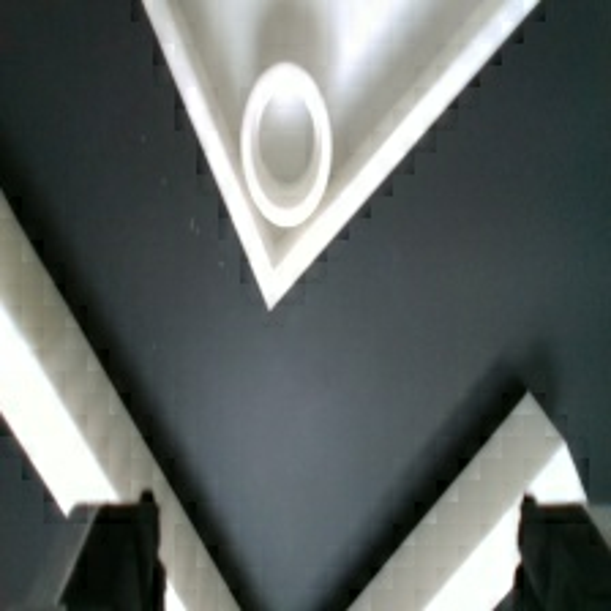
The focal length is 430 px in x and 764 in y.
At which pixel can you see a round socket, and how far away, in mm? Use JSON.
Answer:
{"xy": [285, 143], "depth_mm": 184}

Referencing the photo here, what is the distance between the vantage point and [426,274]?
7.76 inches

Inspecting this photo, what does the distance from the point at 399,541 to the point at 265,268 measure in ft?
0.359

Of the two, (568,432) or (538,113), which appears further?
(568,432)

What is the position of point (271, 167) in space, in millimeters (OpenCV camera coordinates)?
(-17, -32, 185)

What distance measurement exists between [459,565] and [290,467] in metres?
0.079

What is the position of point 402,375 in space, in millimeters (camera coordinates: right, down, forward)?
(43, 20, 202)

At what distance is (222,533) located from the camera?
8.43 inches

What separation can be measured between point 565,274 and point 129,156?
7.81 inches

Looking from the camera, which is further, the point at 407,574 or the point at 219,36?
the point at 407,574

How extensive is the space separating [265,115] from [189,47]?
34 mm

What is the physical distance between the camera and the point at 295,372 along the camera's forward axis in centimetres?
19.8

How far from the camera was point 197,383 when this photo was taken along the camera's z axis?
19.8 centimetres

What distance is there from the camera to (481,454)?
8.01 inches

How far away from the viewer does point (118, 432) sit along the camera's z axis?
0.189 m

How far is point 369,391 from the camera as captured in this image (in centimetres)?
20.2

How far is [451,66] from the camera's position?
0.501ft
